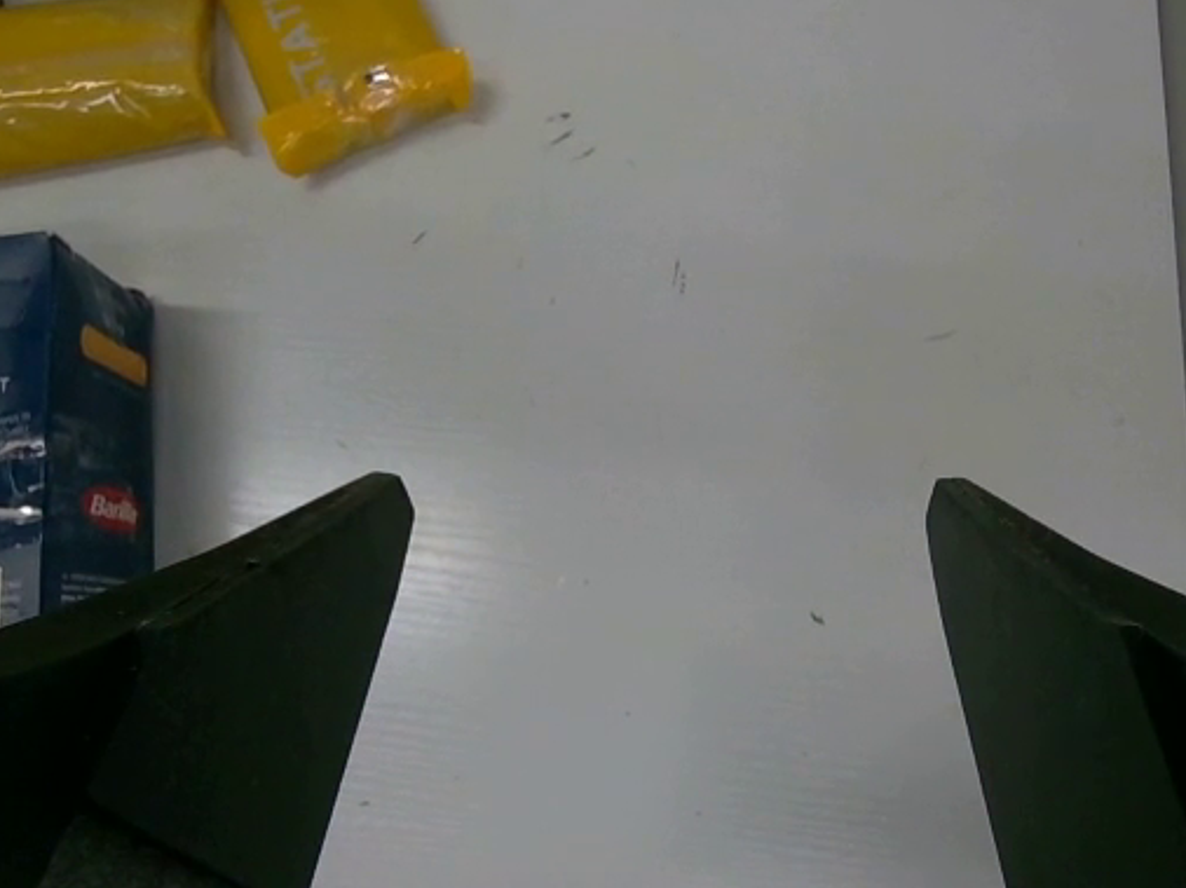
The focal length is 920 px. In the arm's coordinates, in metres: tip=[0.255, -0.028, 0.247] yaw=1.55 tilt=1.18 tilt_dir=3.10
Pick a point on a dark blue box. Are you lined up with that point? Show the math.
Dark blue box: at (41, 408)
Spot straight below the gripper: (659, 598)
Offset right in the image ≈ -0.213 m
Offset up in the image ≈ 0.055 m
Image right, in the arm's axes = (cos(yaw), sin(yaw)) = (cos(1.55), sin(1.55)) = (0.021, 1.000)
Image up, in the arm's axes = (-sin(yaw), cos(yaw)) = (-1.000, 0.021)
Move = offset right · image right + offset up · image up = -0.213 · (0.021, 1.000) + 0.055 · (-1.000, 0.021) = (-0.059, -0.212) m
New position = tip + move = (0.255, -0.028) + (-0.059, -0.212) = (0.196, -0.240) m
Length of the move = √((-0.059)² + (-0.212)²) = 0.220 m
Lined up (within 0.02 m)? 0.220 ≥ 0.02, so no
